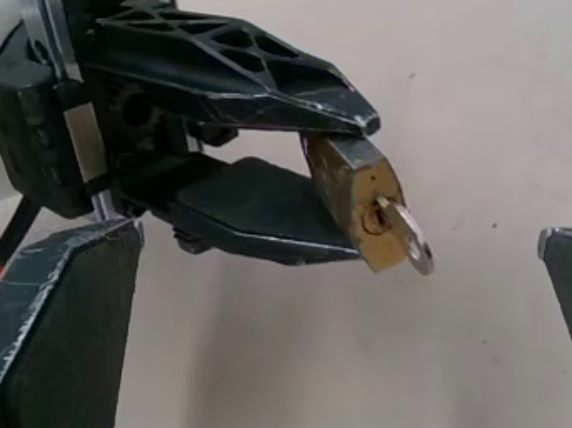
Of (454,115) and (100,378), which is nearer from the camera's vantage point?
(100,378)

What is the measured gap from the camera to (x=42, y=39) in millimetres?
142

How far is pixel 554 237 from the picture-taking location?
10.0 centimetres

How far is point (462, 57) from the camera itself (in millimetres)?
273

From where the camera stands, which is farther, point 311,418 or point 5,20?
point 311,418

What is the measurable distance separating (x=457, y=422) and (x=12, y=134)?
140 millimetres

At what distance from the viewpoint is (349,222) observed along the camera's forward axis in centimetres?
13.0

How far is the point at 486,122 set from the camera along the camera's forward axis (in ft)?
0.808

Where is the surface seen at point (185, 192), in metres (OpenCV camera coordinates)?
(-0.024, -0.005, 0.157)

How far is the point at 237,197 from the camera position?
0.152 metres

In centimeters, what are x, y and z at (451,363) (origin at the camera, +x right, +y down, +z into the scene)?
(5.0, 4.5, 19.7)

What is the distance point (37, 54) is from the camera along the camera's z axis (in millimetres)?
148

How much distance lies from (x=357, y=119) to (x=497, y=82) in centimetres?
15.3

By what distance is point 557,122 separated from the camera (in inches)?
9.08

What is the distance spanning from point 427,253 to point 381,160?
22mm

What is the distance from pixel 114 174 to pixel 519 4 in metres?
0.200

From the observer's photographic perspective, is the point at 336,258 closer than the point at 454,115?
Yes

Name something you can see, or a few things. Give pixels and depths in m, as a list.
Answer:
- padlock (352, 190): 0.122 m
